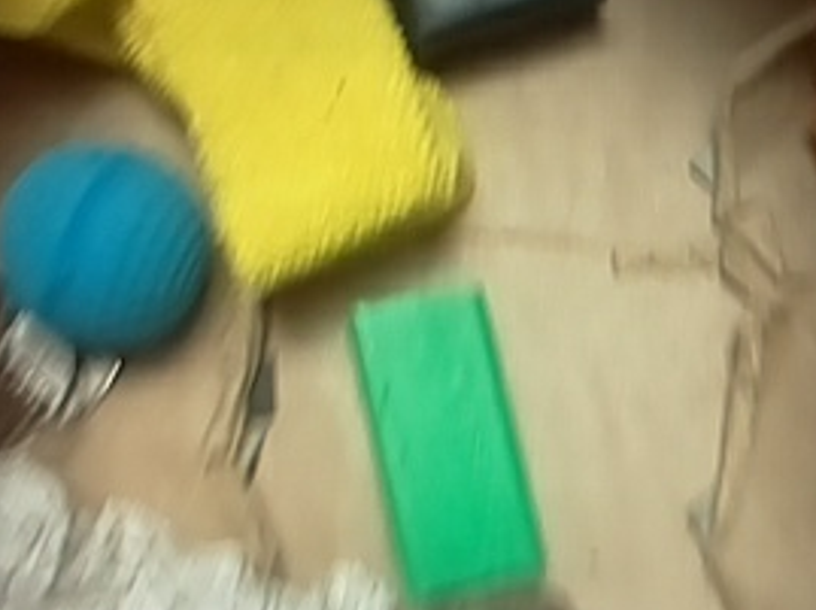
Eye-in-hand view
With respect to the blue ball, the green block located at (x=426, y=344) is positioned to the right in the frame.
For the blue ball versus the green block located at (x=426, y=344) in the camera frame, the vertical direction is up.
